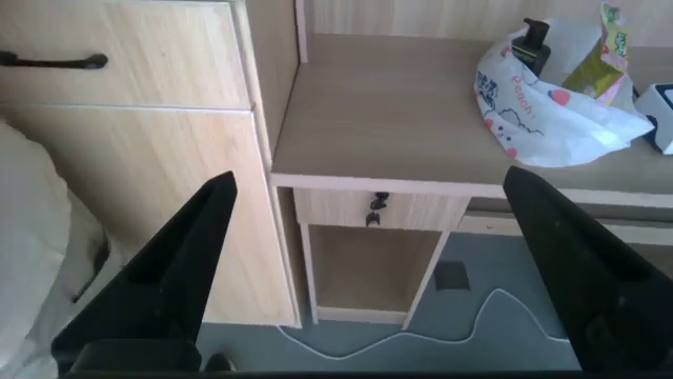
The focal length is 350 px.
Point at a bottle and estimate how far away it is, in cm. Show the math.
Position in the image: (531, 51)
Endpoints: (517, 37), (549, 53)
Span in pixels = √((549 - 517)² + (53 - 37)²) = 36 px
Actual span ≈ 5.7 cm
Distance = focal length · actual span / span in pixels = 350 · 5.7 / 36 = 55.4 cm
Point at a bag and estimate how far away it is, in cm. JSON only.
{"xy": [557, 130], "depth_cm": 47.8}
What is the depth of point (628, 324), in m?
0.073
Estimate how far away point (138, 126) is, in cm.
44.0
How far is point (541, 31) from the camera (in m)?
0.547
